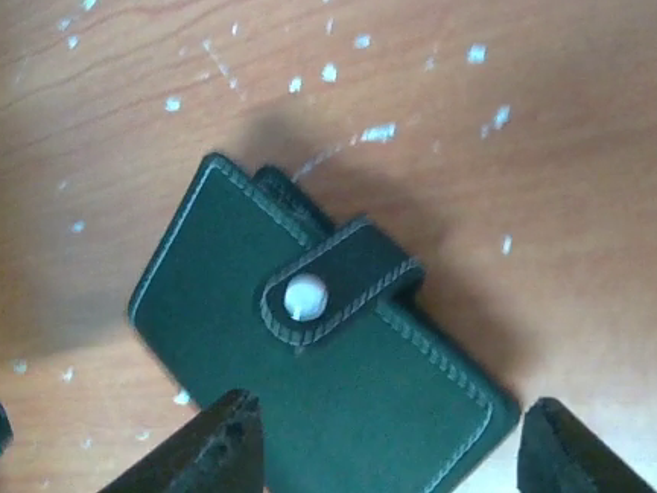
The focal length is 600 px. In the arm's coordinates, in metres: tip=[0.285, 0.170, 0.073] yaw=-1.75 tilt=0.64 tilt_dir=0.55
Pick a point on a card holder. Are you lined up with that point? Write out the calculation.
Card holder: at (382, 416)
Where the gripper would land if lowered straight down: (513, 338)
Error right in the picture ≈ -0.027 m
Error up in the picture ≈ -0.018 m
Picture right, in the arm's axes = (cos(yaw), sin(yaw)) = (cos(-1.75), sin(-1.75)) = (-0.178, -0.984)
Picture up, in the arm's axes = (-sin(yaw), cos(yaw)) = (0.984, -0.178)
Move = error right × picture right + error up × picture up = -0.027 × (-0.178, -0.984) + (-0.018) × (0.984, -0.178) = (-0.013, 0.030) m
Goal = tip + move = (0.285, 0.170) + (-0.013, 0.030) = (0.272, 0.200) m
Length of the move = √((-0.013)² + 0.030²) = 0.033 m
Lined up (within 0.02 m)? 0.033 ≥ 0.02, so no
